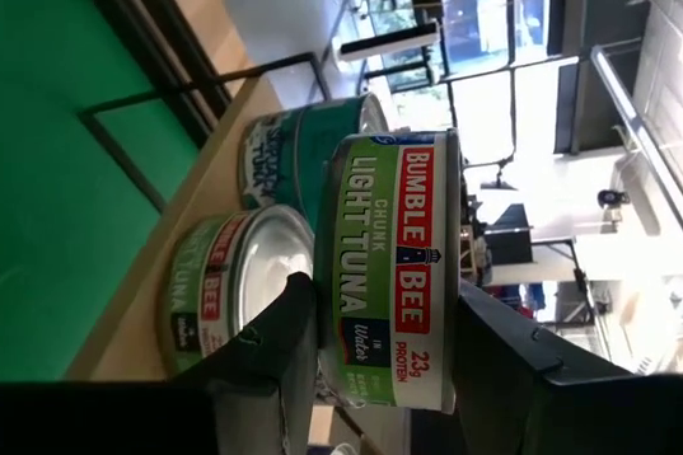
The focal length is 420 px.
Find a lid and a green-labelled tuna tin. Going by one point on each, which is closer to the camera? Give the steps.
Lid: at (277, 240), depth ≈ 17.1 cm
Green-labelled tuna tin: at (388, 235), depth ≈ 9.4 cm
Depths: 9.4 < 17.1
Answer: green-labelled tuna tin
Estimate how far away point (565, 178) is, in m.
4.707
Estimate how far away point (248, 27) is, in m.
2.203
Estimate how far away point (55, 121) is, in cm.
27.4
